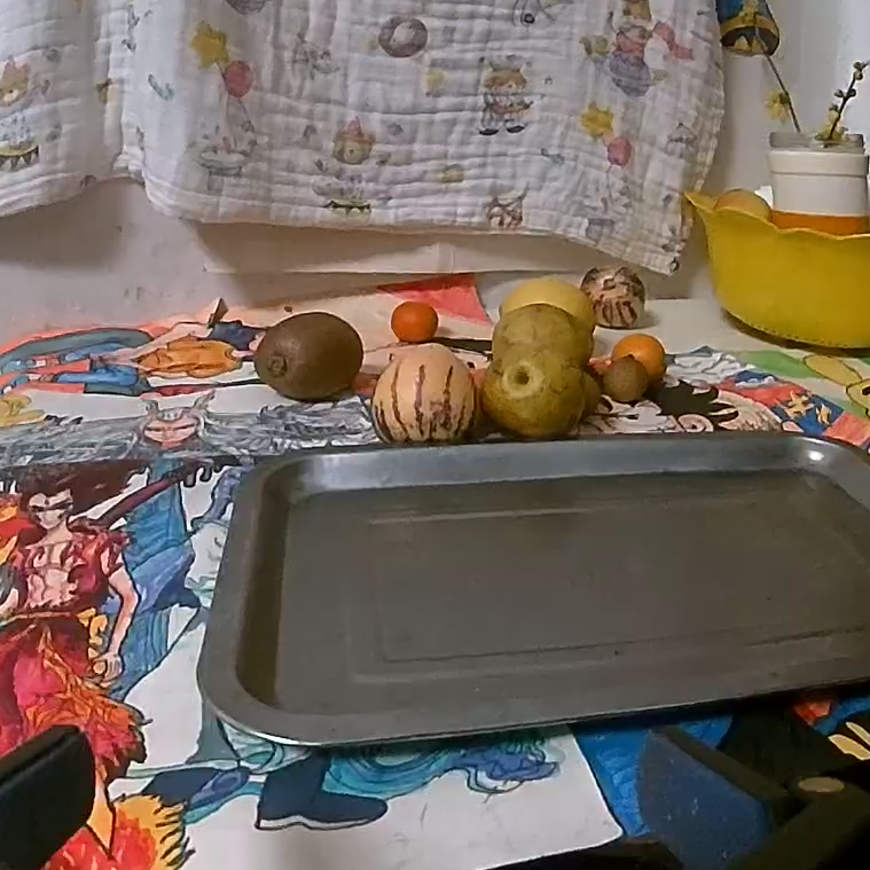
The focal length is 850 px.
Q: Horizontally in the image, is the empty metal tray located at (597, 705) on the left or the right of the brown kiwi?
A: right
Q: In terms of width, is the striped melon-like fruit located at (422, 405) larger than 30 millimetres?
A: yes
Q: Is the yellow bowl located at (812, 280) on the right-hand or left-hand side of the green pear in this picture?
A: right
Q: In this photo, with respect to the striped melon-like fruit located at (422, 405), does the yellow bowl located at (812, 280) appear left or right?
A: right
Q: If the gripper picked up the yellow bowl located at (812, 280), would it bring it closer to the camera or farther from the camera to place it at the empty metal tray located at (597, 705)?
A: closer
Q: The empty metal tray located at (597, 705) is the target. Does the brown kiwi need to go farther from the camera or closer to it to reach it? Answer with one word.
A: closer
